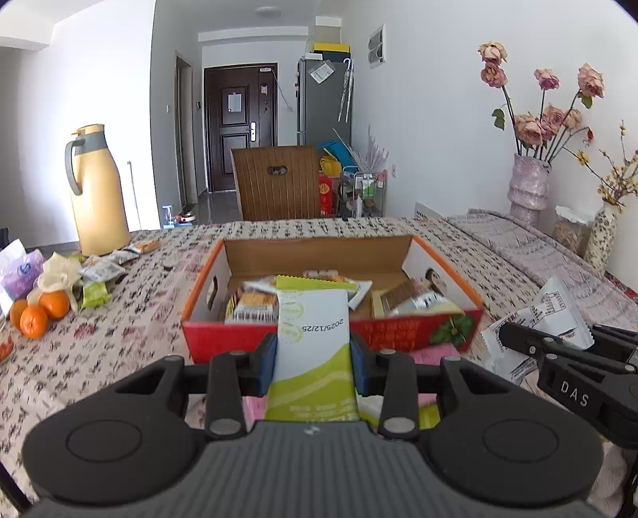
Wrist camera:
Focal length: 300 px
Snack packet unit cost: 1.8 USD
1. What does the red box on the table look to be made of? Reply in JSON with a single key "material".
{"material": "cardboard"}
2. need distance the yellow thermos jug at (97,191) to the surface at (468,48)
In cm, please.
The estimated distance from the surface at (468,48) to the yellow thermos jug at (97,191) is 147 centimeters.
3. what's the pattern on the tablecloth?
It has a dark, mottled floral-type print scattered over a pale background.
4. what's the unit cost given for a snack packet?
The unit cost given is 1.8 USD.
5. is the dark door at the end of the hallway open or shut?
The door is shut.
